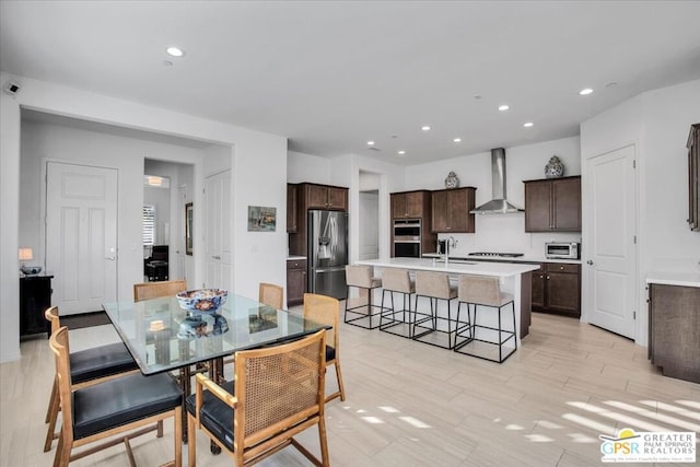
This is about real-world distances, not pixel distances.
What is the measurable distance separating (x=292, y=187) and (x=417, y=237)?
2721 millimetres

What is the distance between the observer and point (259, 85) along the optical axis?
3539 mm

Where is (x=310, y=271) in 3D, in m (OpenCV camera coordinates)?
(-0.72, 0.69, 6.05)

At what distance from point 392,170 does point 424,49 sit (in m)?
4.62

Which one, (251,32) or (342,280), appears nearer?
(251,32)

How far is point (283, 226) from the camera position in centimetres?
543

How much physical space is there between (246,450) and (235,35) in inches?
110

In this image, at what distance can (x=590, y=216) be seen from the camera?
457 centimetres

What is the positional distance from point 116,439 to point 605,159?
18.6 ft

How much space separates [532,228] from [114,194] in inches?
271

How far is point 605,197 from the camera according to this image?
4316mm

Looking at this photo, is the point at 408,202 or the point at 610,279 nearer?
the point at 610,279

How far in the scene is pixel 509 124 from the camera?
4750 mm

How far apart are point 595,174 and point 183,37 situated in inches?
197

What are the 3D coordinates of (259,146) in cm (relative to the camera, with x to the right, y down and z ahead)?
(-138, -134, 514)

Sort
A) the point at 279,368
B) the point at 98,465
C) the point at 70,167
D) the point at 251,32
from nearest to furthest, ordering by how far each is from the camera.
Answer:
the point at 279,368 → the point at 98,465 → the point at 251,32 → the point at 70,167

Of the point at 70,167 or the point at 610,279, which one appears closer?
the point at 610,279

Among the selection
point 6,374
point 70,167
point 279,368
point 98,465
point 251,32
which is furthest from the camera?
point 70,167

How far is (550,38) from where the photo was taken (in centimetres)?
267

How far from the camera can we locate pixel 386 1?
2.24m

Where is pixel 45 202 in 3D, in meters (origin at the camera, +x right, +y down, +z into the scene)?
(-4.42, -0.44, 4.86)

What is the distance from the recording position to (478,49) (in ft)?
9.29

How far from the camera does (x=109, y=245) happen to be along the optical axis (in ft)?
17.7
